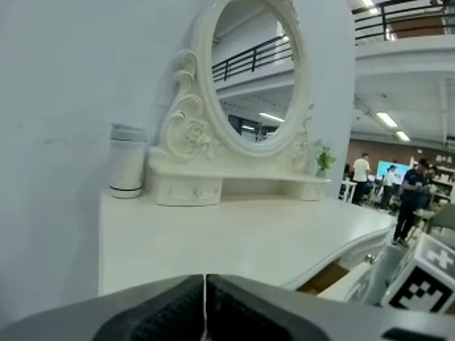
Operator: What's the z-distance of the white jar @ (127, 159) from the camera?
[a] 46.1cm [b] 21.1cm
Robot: [a] 46.1cm
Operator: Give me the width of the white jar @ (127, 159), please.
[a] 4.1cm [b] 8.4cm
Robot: [b] 8.4cm
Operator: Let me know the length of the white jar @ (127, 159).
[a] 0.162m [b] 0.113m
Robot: [a] 0.162m
